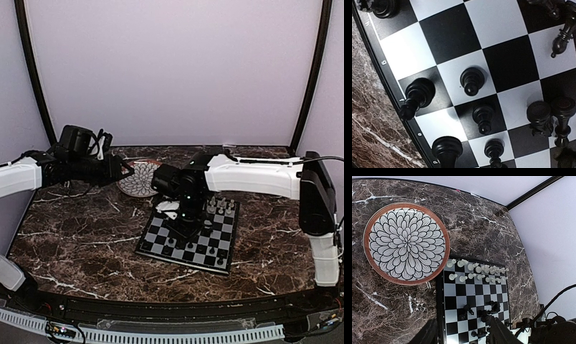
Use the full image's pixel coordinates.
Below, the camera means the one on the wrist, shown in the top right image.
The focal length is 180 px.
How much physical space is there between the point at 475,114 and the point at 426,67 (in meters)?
0.046

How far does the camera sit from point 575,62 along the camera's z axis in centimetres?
10.8

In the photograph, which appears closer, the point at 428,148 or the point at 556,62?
the point at 556,62

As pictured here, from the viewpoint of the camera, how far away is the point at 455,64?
0.116 m

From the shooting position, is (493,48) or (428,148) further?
(428,148)

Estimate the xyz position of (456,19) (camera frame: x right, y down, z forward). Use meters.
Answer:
(-0.005, -0.040, 0.106)

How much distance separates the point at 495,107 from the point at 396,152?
117mm

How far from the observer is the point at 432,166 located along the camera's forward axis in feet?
0.483

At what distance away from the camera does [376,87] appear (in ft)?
0.471

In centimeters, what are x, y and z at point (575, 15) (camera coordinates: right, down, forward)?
(6.6, -4.0, 8.5)

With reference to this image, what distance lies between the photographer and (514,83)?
117mm

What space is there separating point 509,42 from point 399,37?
7.2cm

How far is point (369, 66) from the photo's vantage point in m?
0.138

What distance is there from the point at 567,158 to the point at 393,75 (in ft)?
0.517

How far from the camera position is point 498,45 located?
4.31 inches

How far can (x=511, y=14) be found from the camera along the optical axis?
0.103m

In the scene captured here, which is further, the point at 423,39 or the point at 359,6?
the point at 423,39

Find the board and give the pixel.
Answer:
(494,15)
